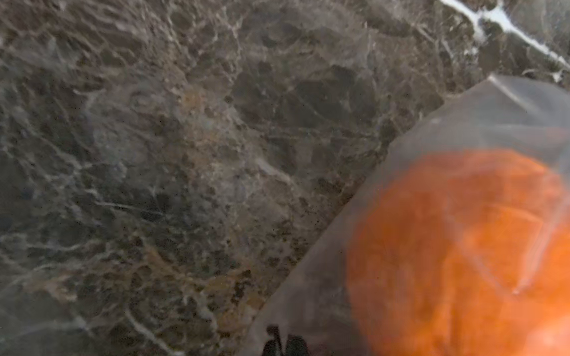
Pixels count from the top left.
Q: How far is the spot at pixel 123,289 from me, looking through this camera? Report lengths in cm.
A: The spot at pixel 123,289 is at a depth of 10.7cm.
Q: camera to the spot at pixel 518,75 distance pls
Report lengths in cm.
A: The distance from the camera to the spot at pixel 518,75 is 20.9cm.
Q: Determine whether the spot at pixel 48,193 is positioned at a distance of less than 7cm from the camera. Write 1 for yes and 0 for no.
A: 0
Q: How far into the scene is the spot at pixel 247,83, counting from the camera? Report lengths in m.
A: In this image, the depth of the spot at pixel 247,83 is roughly 0.133m.
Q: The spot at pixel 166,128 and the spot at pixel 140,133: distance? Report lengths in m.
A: The vector from the spot at pixel 166,128 to the spot at pixel 140,133 has a length of 0.009m.
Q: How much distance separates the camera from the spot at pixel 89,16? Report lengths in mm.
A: Along the camera's viewing axis, the spot at pixel 89,16 is 113mm out.
